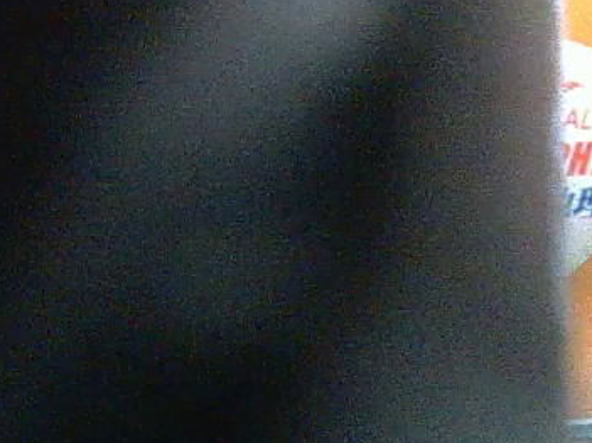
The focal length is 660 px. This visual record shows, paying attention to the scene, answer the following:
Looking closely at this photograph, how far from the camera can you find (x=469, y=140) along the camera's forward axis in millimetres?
100

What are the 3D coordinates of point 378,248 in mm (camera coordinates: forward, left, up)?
(97, -12, -4)

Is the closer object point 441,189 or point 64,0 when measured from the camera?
point 64,0

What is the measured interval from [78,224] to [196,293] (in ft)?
0.058

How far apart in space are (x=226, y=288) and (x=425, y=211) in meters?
0.033

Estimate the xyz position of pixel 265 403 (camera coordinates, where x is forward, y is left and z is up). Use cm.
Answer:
(8.9, 0.4, -2.4)

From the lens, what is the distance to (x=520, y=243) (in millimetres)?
112

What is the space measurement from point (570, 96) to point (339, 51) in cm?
4.4

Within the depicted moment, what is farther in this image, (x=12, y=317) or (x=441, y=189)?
(x=441, y=189)

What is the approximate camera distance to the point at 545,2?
98mm

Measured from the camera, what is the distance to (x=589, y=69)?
0.107 meters

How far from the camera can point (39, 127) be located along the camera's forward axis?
0.069 m

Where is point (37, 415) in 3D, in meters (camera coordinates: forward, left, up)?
(0.077, 0.031, -0.023)

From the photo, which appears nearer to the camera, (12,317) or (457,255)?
(12,317)

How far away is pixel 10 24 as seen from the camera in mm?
65

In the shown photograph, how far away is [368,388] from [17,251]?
0.053m

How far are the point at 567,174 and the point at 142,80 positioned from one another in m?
0.074

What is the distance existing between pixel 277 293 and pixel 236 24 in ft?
0.117

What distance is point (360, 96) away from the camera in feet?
0.288

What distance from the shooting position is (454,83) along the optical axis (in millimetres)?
95

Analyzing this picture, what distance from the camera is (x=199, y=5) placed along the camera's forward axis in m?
0.073
